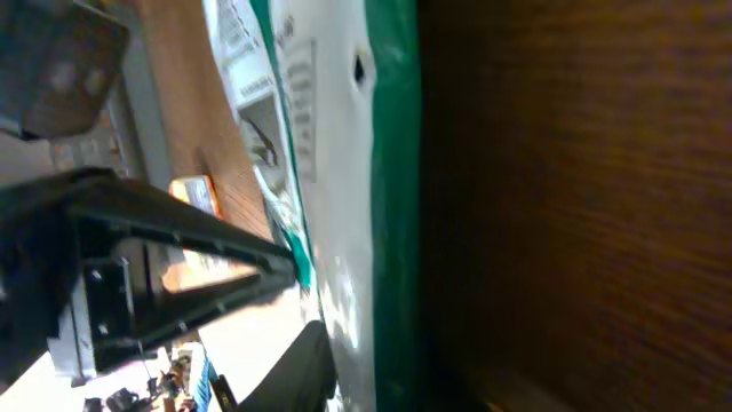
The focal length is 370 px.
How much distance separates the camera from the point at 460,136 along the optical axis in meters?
0.076

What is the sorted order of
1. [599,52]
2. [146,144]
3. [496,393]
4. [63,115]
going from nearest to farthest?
[599,52]
[496,393]
[63,115]
[146,144]

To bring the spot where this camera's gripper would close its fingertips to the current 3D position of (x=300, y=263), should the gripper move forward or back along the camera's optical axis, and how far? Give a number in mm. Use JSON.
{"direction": "forward", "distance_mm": 58}

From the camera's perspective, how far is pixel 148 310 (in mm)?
151

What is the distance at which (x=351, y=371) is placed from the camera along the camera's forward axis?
8.0 centimetres

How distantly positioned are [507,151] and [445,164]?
0.016 m

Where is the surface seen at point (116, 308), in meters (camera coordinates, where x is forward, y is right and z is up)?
(0.137, -0.092, -0.039)

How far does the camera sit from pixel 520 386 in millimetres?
78

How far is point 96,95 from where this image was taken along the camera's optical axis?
138 mm

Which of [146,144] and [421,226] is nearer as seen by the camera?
[421,226]

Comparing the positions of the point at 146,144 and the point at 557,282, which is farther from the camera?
the point at 146,144

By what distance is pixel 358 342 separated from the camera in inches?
3.12

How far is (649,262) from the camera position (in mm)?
53

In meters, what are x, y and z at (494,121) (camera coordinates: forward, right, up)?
(0.068, 0.024, 0.015)

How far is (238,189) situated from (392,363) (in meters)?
0.173

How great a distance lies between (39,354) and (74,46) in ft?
0.344

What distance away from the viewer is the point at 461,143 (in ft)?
0.249

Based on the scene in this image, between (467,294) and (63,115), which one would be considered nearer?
(467,294)

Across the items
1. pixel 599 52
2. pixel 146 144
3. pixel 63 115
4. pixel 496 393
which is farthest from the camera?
pixel 146 144

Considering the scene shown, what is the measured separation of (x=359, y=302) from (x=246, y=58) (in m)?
0.096

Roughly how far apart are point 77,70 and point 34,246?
0.193 feet

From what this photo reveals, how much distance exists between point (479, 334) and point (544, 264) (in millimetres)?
26

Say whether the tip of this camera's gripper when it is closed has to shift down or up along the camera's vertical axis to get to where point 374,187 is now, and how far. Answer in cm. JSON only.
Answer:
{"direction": "up", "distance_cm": 3.8}

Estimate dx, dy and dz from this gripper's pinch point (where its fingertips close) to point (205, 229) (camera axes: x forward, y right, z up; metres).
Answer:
(0.051, -0.062, 0.025)

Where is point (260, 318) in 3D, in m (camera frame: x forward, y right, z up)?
(0.256, -0.071, -0.079)

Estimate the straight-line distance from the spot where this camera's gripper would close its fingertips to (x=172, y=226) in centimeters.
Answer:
8.7

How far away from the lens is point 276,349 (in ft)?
0.787
